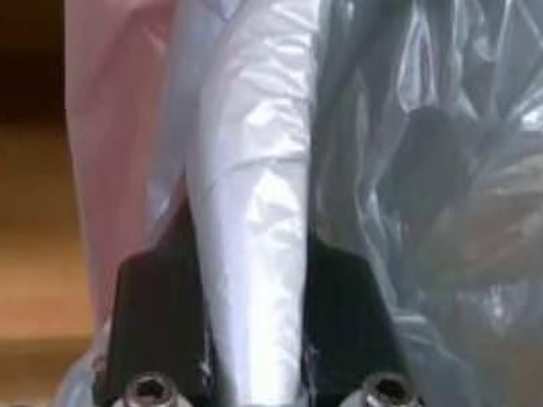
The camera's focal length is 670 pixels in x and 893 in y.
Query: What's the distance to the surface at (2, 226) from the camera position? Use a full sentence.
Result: The camera is separated from the surface at (2, 226) by 48.9cm.
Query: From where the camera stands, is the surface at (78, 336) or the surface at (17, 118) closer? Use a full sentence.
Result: Of the surface at (78, 336) and the surface at (17, 118), the shallower in depth is the surface at (78, 336).
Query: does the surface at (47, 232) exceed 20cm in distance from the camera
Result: Yes.
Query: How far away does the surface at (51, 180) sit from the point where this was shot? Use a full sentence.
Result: The surface at (51, 180) is at a depth of 53.8cm.
